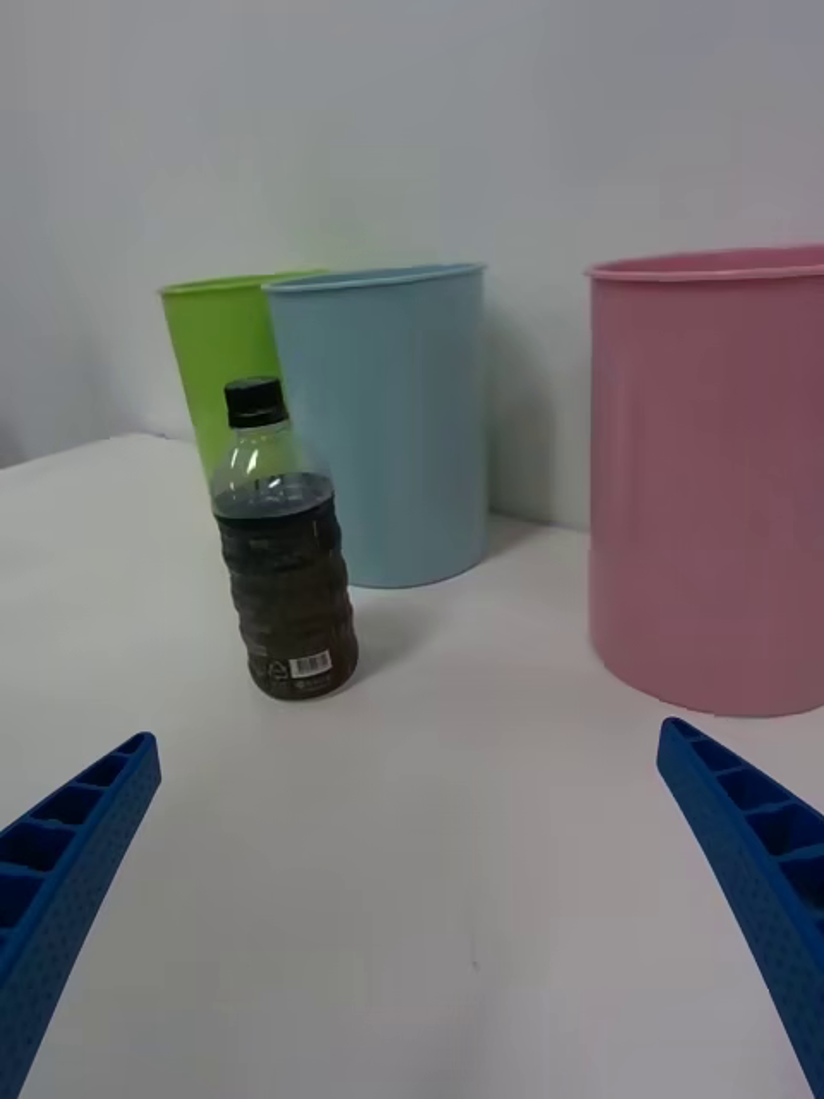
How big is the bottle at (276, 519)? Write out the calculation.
True span ≈ 18.4 cm
Edge pixels: (248, 378), (312, 696)
Span in pixels = sqrt((312 - 248)^2 + (696 - 378)^2) = 324 px
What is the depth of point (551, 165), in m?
0.48
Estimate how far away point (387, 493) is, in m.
0.48
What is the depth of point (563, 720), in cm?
36.5
